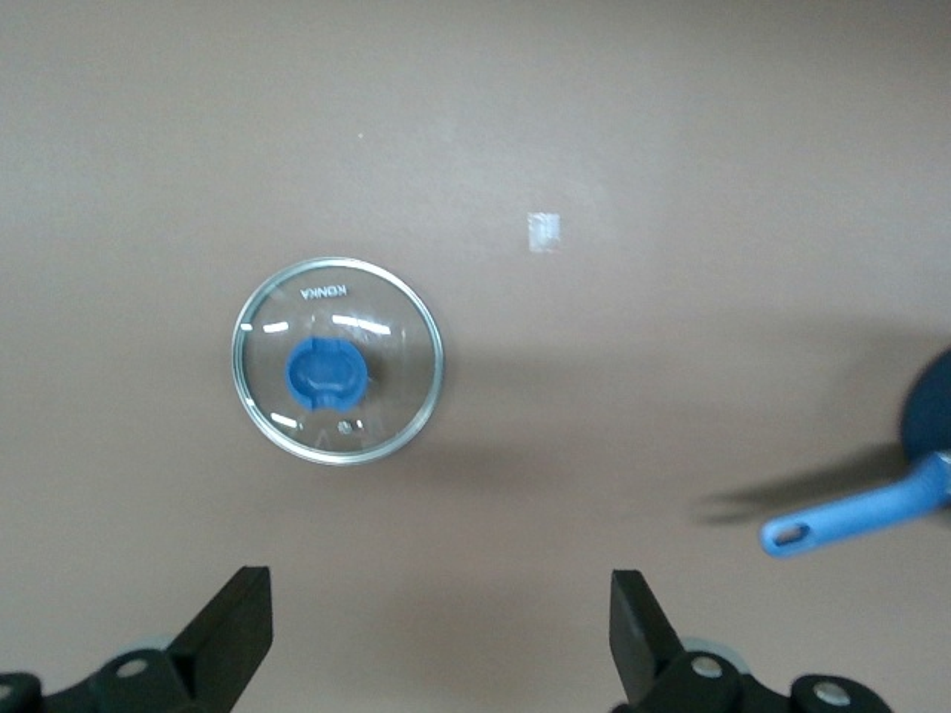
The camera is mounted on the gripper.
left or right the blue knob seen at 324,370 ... Left
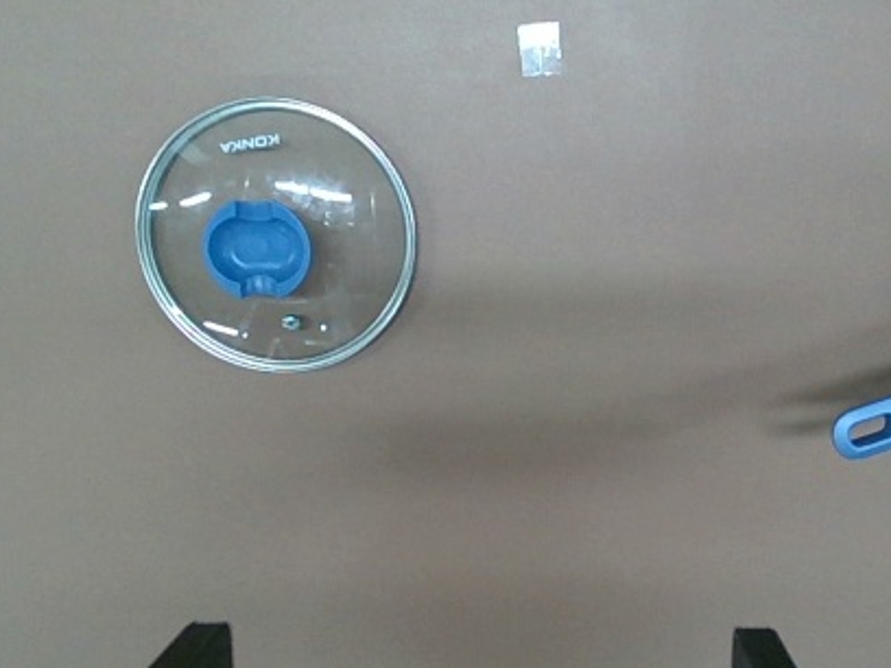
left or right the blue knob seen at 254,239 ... Left
